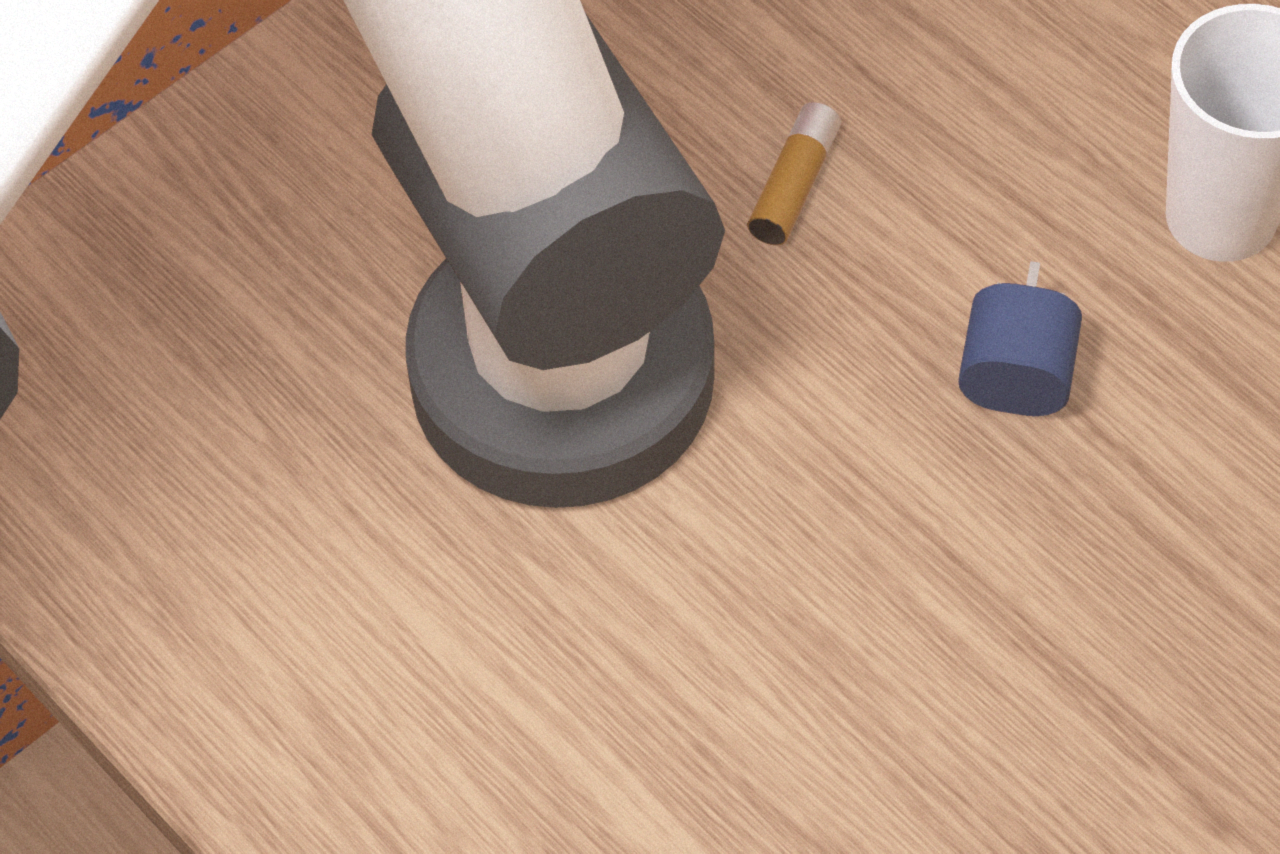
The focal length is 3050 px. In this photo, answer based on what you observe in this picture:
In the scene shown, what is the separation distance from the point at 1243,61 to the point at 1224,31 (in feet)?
0.07

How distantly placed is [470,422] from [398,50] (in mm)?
243

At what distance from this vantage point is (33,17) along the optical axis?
2.763 ft

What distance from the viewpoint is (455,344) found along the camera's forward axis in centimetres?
122.1

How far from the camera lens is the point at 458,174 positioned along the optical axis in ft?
3.49

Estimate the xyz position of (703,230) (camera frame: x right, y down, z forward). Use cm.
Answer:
(2.3, -7.2, 111.2)

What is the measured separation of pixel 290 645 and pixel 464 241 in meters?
0.19

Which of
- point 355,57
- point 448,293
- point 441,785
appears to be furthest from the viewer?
point 355,57

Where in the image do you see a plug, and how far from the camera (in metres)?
(1020,348), 1.208 metres

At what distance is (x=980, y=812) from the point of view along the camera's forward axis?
1.15 meters

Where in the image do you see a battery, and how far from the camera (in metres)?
(794, 174), 1.281 metres

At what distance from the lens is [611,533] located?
1.21 meters

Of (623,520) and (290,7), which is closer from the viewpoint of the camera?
(623,520)

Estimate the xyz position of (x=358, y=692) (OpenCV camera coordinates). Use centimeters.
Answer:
(-10.9, 10.3, 118.0)

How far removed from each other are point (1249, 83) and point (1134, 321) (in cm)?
10.8

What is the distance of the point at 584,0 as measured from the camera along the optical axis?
1.35 metres

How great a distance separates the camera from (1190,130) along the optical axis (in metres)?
1.20

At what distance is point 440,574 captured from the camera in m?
1.21

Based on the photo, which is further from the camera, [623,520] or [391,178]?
[391,178]
